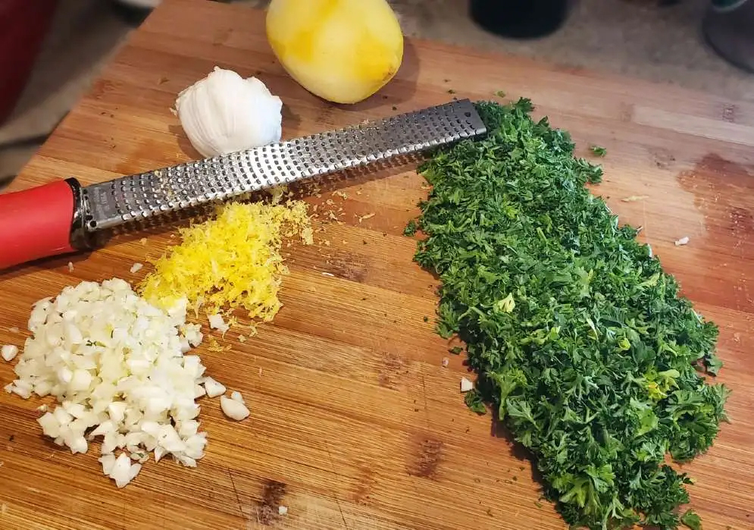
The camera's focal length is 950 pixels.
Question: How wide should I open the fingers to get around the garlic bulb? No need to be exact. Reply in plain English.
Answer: The real width of the garlic bulb is roughly 54 mm.

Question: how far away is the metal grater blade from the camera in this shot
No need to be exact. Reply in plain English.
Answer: The range from the camera to the metal grater blade is 478 mm.

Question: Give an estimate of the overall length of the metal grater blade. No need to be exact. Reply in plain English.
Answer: In real life, the metal grater blade is about 203 mm long.

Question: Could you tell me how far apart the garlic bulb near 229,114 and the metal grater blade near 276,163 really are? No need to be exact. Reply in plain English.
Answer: Between the garlic bulb near 229,114 and the metal grater blade near 276,163, the distance is 34 mm.

